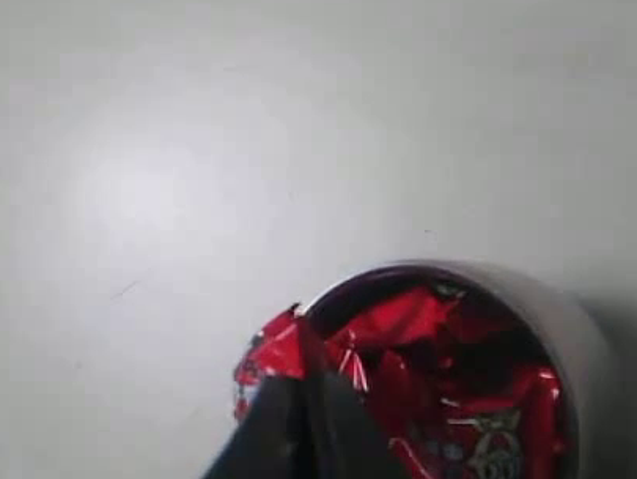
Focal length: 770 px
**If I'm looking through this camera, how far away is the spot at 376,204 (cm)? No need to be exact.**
25 cm.

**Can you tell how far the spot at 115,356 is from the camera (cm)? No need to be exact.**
29 cm.

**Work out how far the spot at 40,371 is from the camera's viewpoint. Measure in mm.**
311 mm.

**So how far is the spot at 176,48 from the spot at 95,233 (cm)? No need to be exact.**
8 cm.

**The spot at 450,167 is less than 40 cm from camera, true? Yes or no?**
Yes.

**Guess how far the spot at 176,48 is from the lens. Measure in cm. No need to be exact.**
30 cm.

